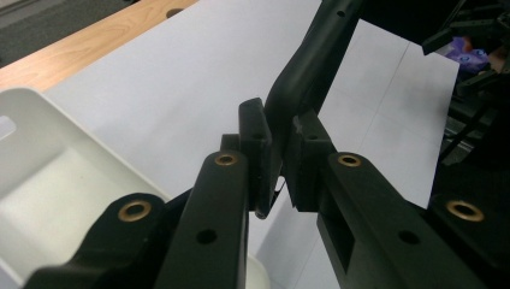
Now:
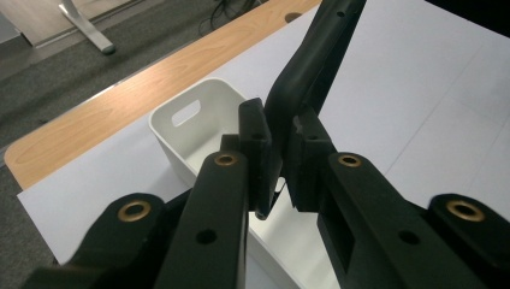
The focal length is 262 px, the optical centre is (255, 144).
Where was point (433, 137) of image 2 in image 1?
hidden
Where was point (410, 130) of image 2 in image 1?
hidden
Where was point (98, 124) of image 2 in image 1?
out of view
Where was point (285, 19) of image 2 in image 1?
[166, 16]
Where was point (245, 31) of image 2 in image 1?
[118, 30]
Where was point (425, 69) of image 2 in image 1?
hidden
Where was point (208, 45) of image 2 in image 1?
[69, 47]
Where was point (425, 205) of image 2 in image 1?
hidden
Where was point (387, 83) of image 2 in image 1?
[270, 78]
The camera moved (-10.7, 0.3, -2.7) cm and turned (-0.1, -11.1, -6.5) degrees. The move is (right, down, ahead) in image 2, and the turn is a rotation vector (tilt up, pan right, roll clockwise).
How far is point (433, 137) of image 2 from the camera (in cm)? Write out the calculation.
In image 1: hidden, so can't triangulate
Depth ≈ 38.5 cm
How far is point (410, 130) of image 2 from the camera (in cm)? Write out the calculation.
In image 1: hidden, so can't triangulate
Depth ≈ 38.9 cm
